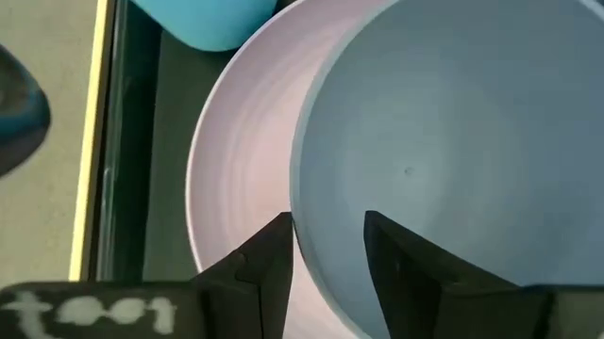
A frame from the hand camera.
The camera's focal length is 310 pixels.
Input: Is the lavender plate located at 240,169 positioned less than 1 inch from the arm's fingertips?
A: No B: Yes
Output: A
